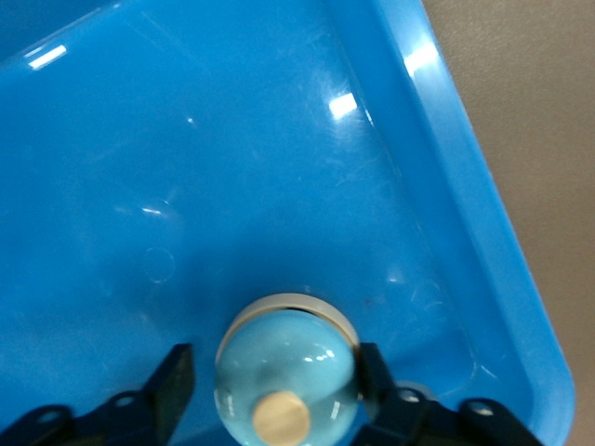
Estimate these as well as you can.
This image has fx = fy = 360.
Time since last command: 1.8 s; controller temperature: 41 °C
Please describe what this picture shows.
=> A rounded light blue object with a wooden disc and a pale rim sits in a glossy blue tray, between the two black fingers of a gripper.
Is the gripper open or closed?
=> Open
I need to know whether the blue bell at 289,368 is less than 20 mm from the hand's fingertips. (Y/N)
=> N
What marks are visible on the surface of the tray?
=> The surface of the tray bears faint scratches and scuffs.
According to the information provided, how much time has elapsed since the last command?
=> 1.8 s
